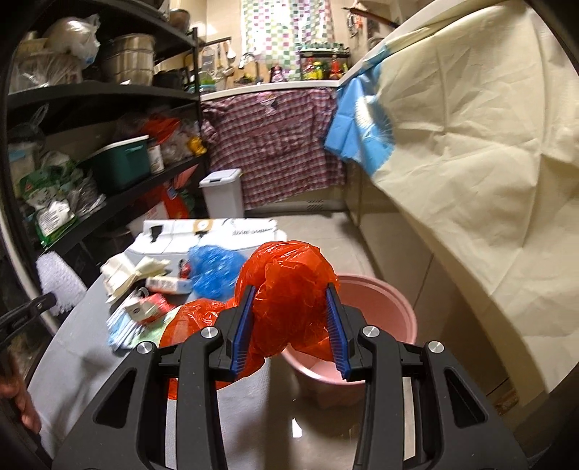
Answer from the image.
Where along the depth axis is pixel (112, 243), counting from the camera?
That's 637 millimetres.
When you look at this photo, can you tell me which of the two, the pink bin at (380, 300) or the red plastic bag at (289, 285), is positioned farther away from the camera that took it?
the pink bin
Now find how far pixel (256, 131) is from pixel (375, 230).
Straight line: 856 millimetres.
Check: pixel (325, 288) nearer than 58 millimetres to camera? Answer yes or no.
no
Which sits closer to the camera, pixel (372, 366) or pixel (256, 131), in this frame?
Looks like pixel (372, 366).
